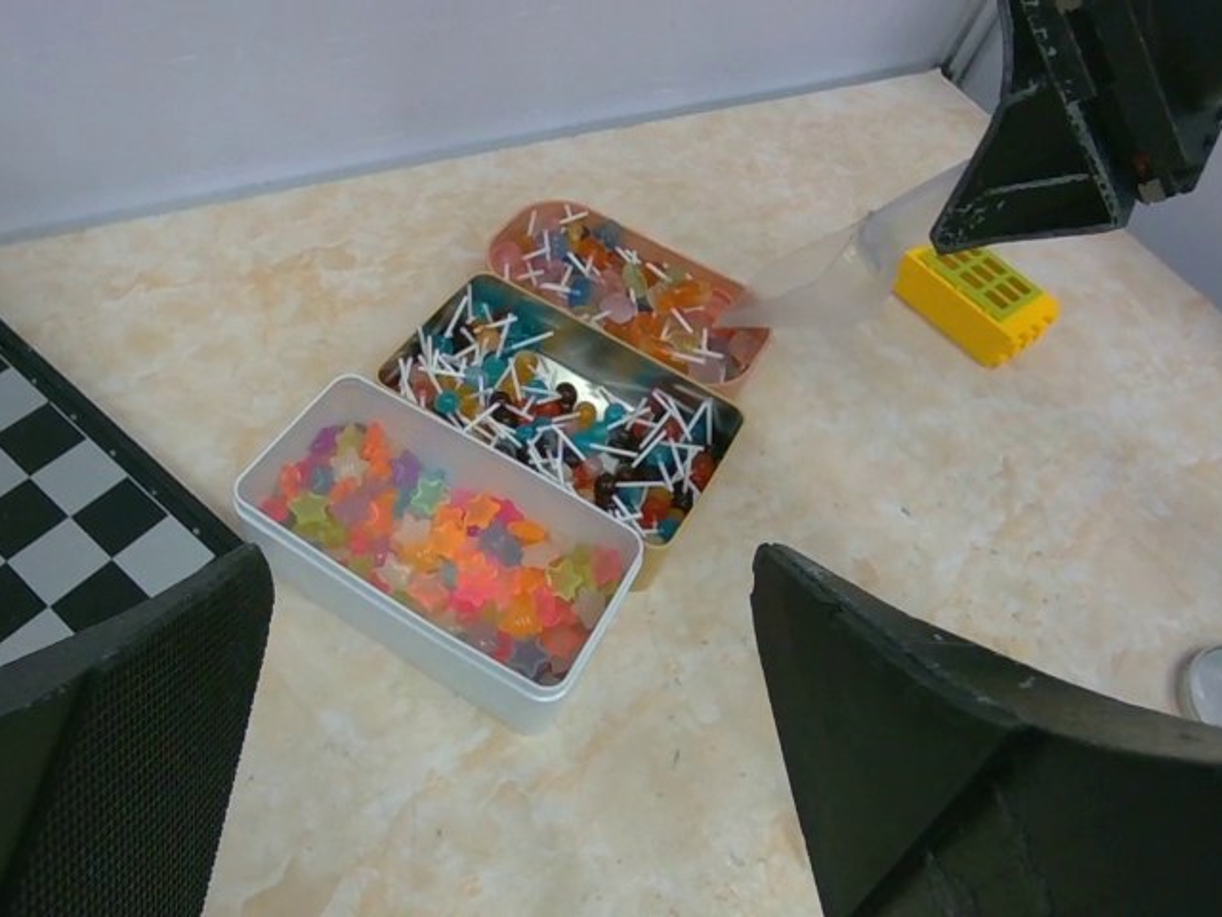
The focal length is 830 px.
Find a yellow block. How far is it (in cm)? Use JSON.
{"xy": [967, 291], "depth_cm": 57.9}
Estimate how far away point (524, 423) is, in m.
0.493
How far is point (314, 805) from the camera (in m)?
0.380
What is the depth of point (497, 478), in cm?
44.3
